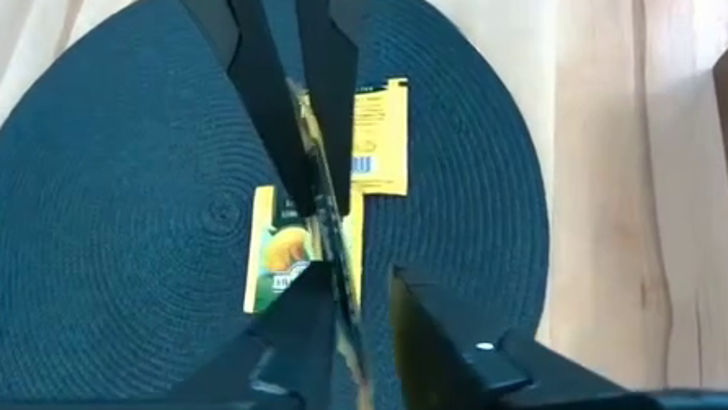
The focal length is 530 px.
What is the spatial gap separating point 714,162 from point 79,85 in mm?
405

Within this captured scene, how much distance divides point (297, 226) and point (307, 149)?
200 millimetres

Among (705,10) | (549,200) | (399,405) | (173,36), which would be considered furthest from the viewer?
(173,36)

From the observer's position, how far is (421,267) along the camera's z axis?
0.297 metres

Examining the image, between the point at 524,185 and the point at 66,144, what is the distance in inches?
11.83

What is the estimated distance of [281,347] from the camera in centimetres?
6.9

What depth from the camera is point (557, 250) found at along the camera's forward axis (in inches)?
11.55

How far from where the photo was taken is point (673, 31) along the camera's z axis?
0.330 metres

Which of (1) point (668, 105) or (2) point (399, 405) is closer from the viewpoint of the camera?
(2) point (399, 405)

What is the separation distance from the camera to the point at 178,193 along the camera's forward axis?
0.327 meters

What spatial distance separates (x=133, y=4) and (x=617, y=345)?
0.391m

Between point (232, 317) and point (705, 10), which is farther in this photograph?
point (705, 10)

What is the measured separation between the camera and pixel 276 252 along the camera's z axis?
11.97 inches

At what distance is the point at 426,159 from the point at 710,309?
161 mm

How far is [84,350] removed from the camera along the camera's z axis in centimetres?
29.9

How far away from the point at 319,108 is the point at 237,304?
0.695ft

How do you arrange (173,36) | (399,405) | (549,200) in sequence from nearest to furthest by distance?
(399,405) → (549,200) → (173,36)

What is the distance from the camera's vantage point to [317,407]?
0.075 meters

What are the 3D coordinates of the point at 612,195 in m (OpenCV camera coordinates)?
(0.135, -0.005, 0.301)

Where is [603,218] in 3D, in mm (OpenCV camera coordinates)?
(128, 7, 297)

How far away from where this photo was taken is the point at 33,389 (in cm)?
29.4

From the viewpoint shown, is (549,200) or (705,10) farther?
(705,10)

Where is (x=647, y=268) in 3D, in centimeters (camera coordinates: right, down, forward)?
(14.5, 3.3, 28.5)
